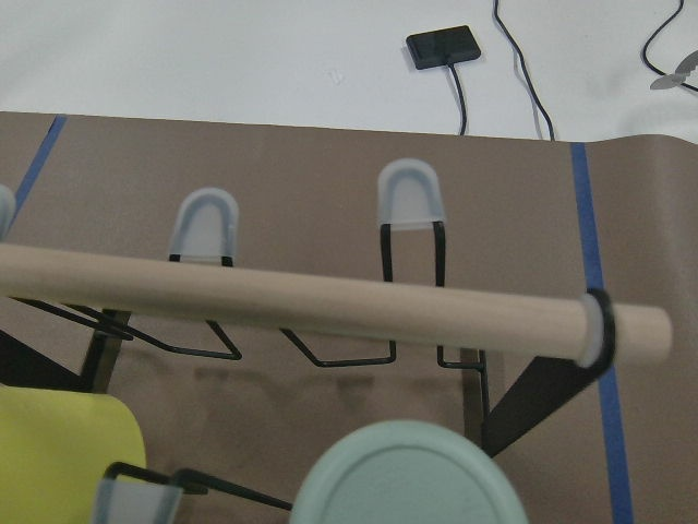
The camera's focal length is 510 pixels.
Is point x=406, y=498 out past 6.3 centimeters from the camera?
Yes
